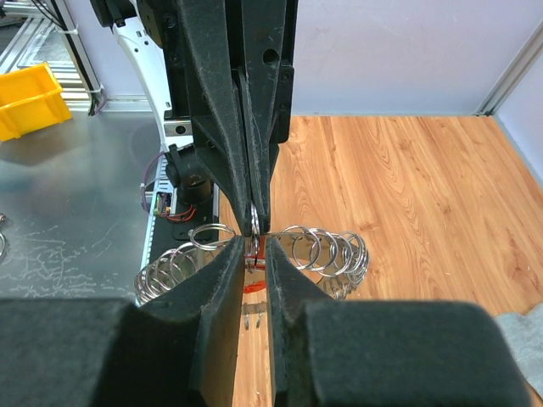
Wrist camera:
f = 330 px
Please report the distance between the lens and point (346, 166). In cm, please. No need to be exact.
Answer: 73 centimetres.
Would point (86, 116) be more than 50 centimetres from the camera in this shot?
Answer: Yes.
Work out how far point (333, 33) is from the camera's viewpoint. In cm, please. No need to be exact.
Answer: 72 centimetres.
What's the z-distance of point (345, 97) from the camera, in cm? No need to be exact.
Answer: 86 centimetres.
